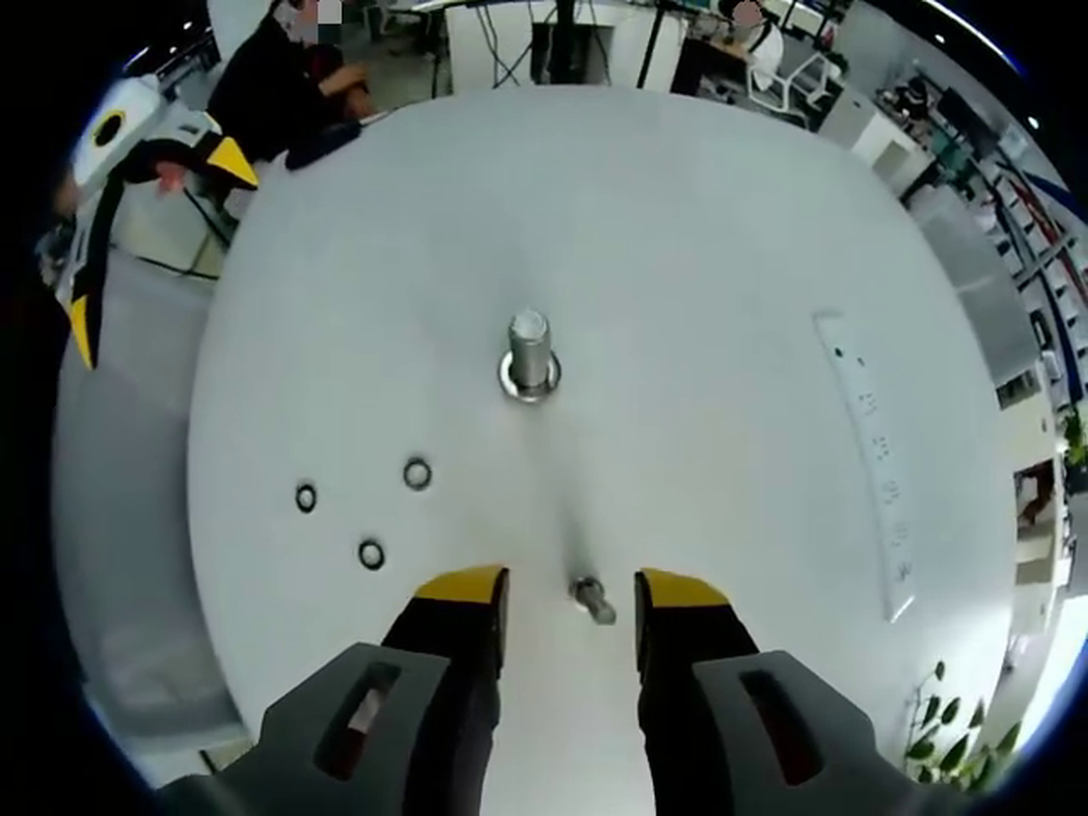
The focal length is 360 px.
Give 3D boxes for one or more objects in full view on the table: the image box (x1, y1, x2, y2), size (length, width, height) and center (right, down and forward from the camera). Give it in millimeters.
small metal bolt: [498, 309, 561, 403], [34, 28, 66], [-8, -23, 187] mm

